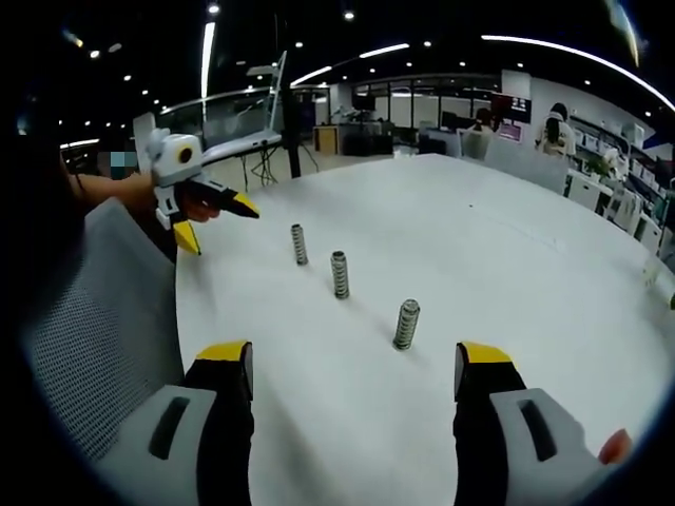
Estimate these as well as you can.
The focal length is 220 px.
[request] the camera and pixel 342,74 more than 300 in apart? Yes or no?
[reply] No.
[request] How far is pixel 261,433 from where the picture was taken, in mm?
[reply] Its depth is about 121 mm.
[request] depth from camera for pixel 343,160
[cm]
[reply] Approximately 435.6 cm.
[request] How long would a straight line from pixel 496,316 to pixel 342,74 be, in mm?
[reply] Straight line: 6522 mm.
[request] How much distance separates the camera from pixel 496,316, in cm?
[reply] 20.4 cm.
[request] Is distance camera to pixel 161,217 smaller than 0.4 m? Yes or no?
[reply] Yes.
